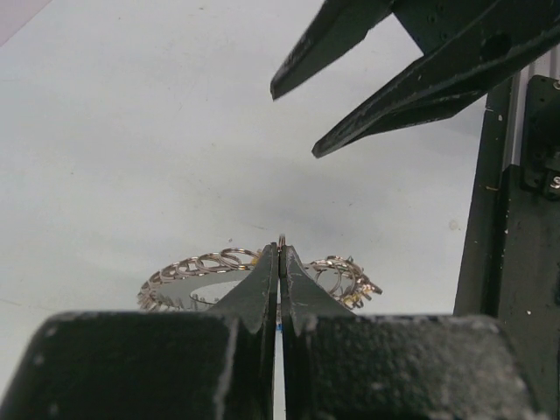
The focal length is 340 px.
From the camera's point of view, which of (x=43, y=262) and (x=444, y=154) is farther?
(x=444, y=154)

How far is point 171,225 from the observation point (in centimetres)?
39.1

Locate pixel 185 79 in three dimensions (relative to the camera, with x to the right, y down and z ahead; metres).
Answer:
(-0.140, -0.193, 0.491)

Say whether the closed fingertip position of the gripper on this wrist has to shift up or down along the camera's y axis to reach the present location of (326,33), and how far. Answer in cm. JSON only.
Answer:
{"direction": "up", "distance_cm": 9.5}

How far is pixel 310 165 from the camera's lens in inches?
16.87

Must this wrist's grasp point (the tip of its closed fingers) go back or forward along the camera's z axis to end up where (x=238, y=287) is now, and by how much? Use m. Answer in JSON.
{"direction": "back", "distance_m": 0.052}

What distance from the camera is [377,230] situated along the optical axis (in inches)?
15.42

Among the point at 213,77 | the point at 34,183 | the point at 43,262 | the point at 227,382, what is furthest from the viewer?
the point at 213,77

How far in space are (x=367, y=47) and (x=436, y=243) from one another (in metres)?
0.325

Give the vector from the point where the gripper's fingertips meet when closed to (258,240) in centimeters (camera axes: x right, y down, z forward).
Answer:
(-2.6, 1.3, 23.5)

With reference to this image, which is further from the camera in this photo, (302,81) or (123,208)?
(123,208)

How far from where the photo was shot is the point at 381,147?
1.454 feet

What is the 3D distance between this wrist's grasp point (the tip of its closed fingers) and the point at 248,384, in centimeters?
9.6

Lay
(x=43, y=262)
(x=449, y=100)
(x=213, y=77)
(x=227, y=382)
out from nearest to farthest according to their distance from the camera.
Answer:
(x=227, y=382) → (x=449, y=100) → (x=43, y=262) → (x=213, y=77)

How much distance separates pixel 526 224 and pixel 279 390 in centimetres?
42.0

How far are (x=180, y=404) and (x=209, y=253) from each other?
356 millimetres

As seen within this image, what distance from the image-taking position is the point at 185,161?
1.409ft

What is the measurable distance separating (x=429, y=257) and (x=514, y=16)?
0.304 m

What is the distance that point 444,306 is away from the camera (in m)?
0.356

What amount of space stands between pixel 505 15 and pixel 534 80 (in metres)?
0.484

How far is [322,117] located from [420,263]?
0.227 metres

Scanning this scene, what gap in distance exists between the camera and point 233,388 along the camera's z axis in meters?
0.040

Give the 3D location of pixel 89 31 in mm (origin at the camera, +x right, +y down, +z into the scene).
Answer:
(-303, -283, 531)

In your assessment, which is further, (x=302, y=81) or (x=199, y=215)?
(x=199, y=215)

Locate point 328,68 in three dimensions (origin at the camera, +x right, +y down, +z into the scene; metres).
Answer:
(0.068, -0.213, 0.504)

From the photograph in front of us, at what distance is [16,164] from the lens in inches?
16.63

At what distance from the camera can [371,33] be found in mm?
539
